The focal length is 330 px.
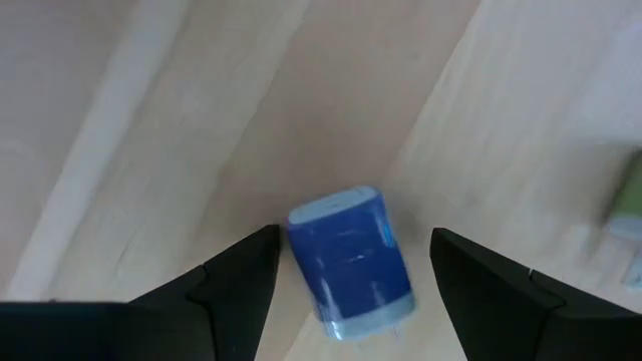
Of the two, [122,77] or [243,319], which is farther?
[122,77]

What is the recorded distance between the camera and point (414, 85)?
105 millimetres

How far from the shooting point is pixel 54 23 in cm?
9.4

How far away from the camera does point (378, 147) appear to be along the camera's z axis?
0.350 ft

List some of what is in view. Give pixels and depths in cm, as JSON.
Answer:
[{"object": "blue block", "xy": [350, 262], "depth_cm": 8.2}]

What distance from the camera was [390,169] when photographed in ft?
0.354

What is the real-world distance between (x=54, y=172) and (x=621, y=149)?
0.620ft

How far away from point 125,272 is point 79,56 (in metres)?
0.068

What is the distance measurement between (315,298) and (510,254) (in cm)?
7.5

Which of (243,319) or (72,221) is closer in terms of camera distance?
(243,319)

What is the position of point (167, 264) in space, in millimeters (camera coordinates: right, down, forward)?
(-52, 26, 107)

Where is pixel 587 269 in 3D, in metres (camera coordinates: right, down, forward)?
(0.097, 0.031, 0.118)

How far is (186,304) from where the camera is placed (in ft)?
0.188

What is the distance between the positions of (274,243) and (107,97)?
0.067 m

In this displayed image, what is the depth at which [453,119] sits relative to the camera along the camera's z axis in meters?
0.107

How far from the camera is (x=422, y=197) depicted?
4.33 inches

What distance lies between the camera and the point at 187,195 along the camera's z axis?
4.09 inches
